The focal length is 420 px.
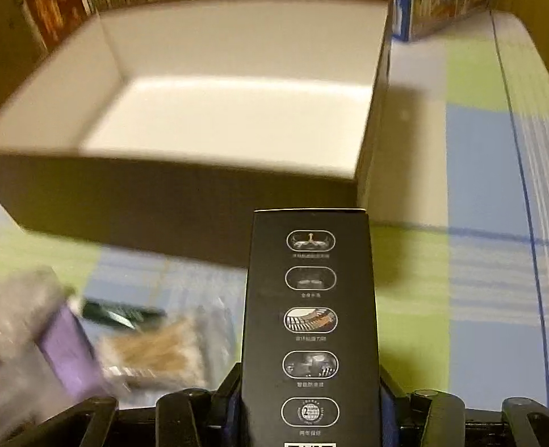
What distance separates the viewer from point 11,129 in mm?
353

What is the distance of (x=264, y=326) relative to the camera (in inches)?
4.69

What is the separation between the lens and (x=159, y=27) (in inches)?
17.28

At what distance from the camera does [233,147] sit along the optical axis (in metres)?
0.41

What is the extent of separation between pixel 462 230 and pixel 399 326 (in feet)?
0.34

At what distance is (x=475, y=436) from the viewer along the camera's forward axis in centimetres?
7.5

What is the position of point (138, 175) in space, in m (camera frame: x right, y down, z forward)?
(-0.086, -0.031, 0.258)

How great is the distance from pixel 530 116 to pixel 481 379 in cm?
30.9

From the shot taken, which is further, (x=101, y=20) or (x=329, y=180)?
(x=101, y=20)

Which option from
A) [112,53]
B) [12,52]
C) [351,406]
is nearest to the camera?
[351,406]

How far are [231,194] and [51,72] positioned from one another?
0.30 meters

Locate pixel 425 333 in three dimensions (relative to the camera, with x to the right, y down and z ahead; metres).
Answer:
(0.104, 0.075, 0.271)

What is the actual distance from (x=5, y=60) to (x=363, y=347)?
146.5 centimetres

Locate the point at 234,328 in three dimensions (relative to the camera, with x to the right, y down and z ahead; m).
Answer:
(-0.029, 0.074, 0.293)

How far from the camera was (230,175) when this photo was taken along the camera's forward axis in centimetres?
23.4

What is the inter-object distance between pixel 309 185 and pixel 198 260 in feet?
0.47

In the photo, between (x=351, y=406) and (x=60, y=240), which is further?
(x=60, y=240)

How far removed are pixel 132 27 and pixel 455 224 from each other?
41.2 centimetres

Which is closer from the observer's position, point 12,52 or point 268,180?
point 268,180

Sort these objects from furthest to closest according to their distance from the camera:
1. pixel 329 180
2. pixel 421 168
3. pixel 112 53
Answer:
pixel 112 53
pixel 421 168
pixel 329 180

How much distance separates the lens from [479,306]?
277mm

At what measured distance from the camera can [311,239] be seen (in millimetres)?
135

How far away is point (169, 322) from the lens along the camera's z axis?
288 millimetres
